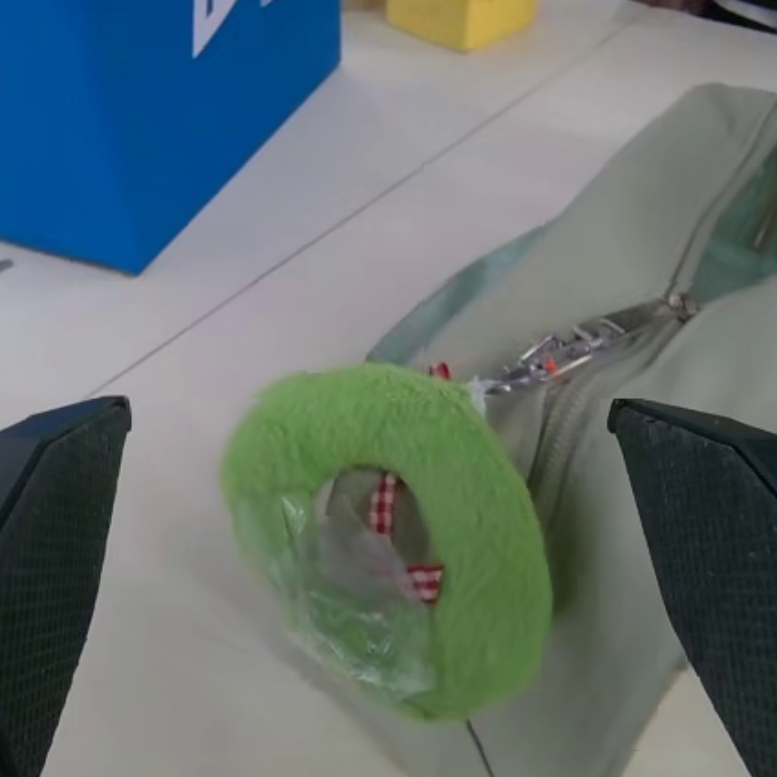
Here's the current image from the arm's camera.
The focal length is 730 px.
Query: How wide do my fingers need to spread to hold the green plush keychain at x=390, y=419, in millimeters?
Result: Approximately 49 mm
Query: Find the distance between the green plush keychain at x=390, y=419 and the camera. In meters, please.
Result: Approximately 0.128 m
